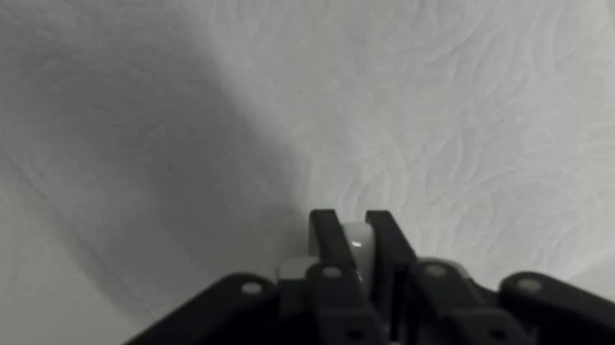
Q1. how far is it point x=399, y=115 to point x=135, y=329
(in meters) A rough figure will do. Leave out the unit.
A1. 0.13

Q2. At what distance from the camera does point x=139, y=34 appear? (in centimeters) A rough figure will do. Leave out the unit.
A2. 16

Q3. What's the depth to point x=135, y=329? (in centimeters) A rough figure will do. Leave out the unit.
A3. 21

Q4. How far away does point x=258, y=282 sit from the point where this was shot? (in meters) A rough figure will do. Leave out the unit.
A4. 0.12

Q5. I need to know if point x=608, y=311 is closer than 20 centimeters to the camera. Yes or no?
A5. yes

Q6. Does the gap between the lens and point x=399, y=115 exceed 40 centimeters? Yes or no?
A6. no

